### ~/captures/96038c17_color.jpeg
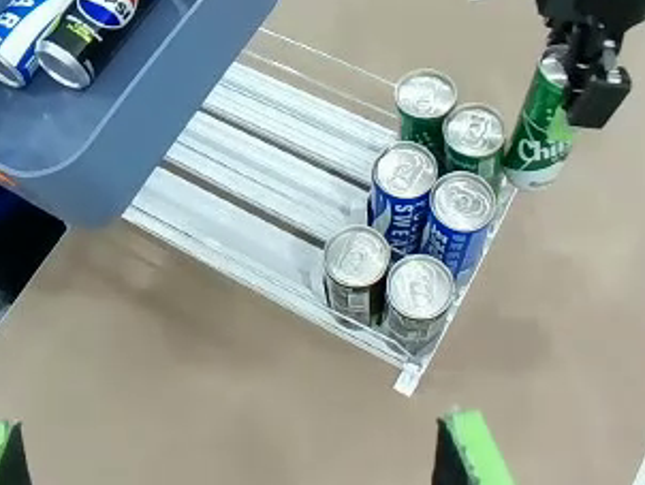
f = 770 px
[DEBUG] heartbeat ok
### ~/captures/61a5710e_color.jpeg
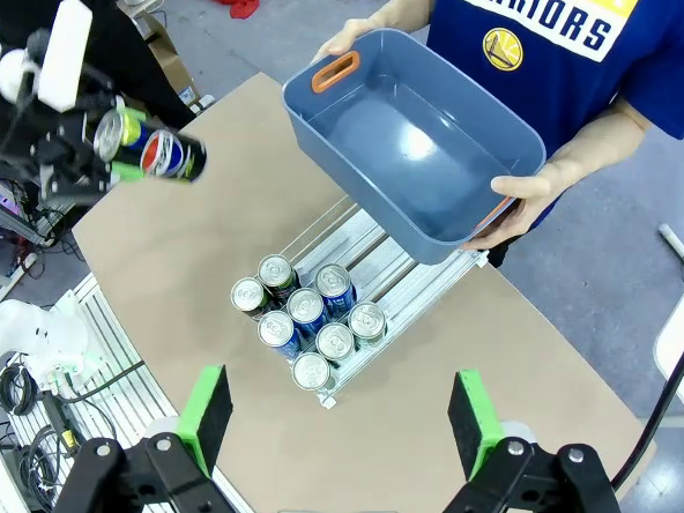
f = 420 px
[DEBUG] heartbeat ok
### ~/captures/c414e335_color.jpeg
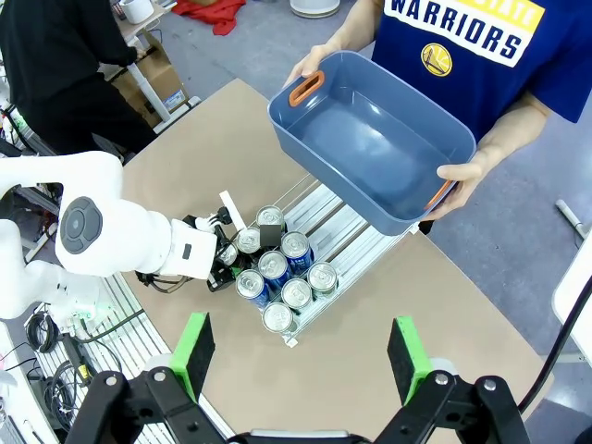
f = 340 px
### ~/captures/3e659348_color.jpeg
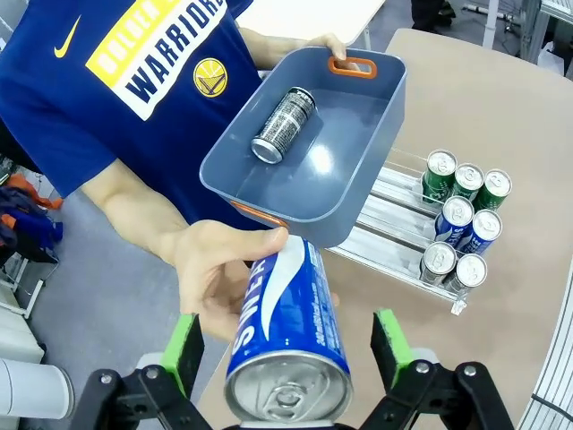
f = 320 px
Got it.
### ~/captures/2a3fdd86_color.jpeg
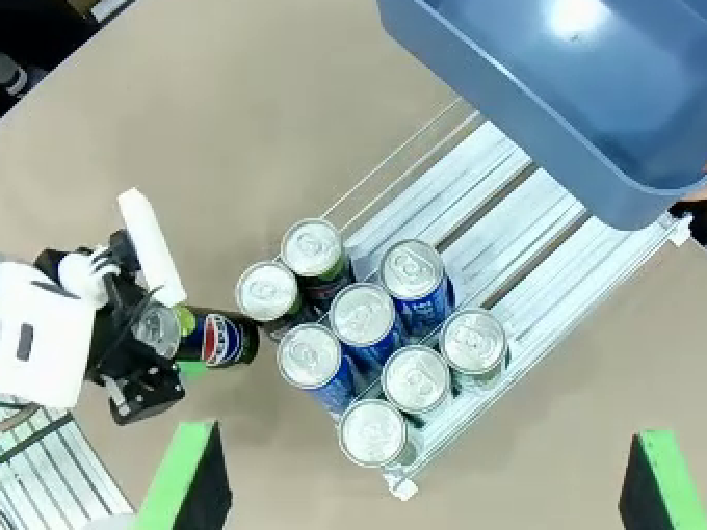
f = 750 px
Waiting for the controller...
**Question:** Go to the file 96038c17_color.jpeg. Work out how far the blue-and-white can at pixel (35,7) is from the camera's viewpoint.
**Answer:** approx. 54.2 centimetres

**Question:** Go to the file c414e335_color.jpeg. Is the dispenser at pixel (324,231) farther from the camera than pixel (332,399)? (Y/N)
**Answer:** Y

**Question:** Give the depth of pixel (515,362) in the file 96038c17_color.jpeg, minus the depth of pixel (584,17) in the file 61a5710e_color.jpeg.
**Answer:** 30.4 centimetres

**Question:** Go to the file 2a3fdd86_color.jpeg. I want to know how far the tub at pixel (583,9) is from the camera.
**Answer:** approx. 53.6 centimetres

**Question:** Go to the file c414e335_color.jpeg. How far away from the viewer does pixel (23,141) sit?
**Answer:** approx. 121.3 centimetres

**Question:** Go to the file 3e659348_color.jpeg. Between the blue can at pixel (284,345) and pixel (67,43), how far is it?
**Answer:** approx. 42.3 centimetres

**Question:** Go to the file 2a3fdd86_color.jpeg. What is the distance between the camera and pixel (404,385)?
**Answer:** approx. 56.1 centimetres

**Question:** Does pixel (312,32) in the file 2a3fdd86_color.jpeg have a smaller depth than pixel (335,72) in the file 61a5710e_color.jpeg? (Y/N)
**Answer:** N

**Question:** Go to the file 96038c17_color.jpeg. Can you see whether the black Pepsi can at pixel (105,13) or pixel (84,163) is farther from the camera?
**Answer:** the black Pepsi can at pixel (105,13)

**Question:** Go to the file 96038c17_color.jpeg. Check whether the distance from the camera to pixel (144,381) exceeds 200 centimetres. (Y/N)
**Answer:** N

